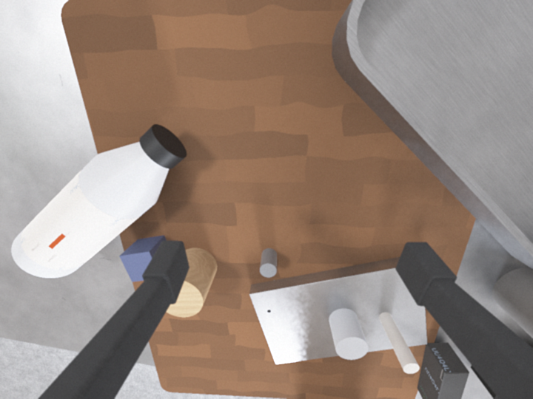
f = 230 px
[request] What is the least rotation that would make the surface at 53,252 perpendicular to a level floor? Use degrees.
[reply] 75
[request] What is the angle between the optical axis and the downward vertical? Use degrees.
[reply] 21
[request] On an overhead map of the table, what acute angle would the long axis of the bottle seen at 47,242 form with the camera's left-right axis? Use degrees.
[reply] 38
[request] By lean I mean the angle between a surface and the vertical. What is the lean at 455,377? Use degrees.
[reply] 89
